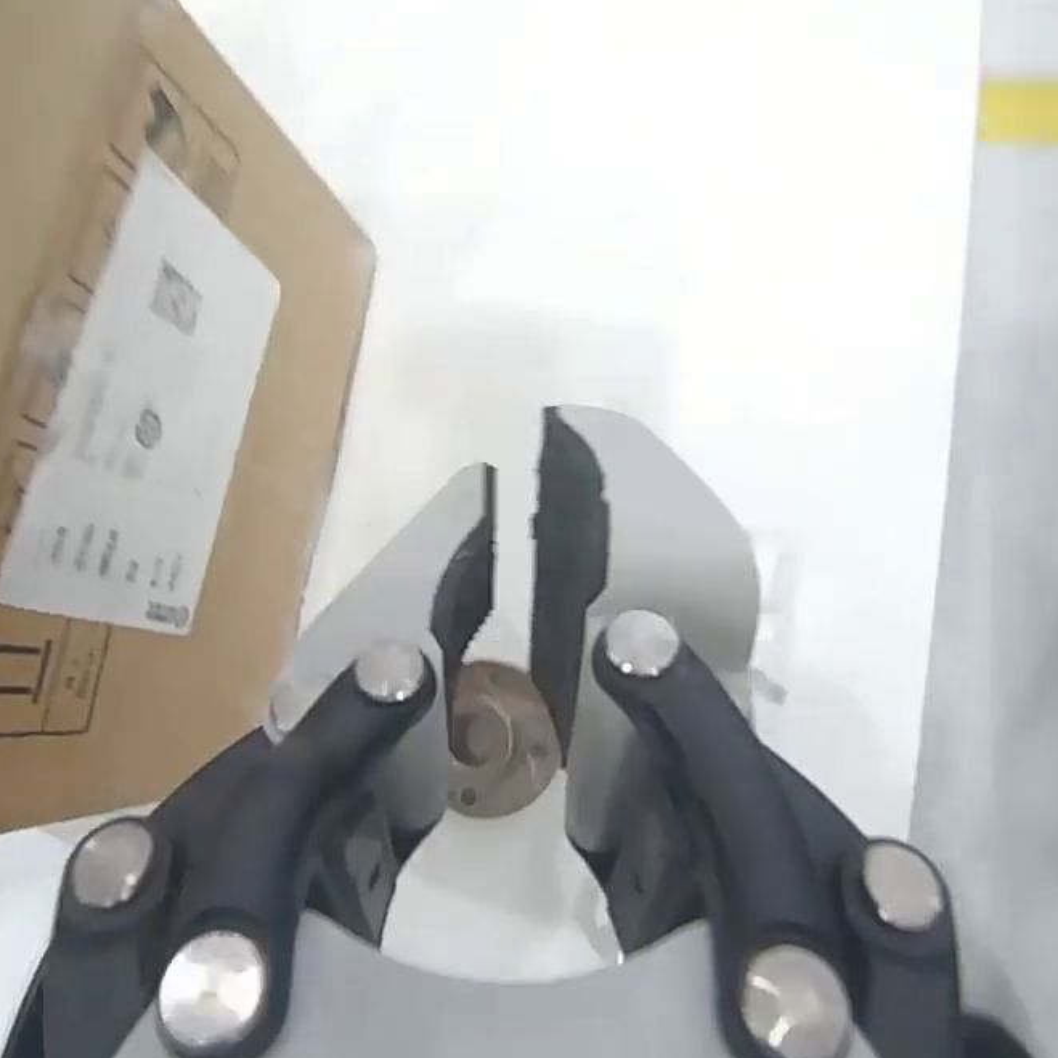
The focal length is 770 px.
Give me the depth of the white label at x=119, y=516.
22.2 centimeters

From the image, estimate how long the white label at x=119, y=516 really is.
13.0 centimeters

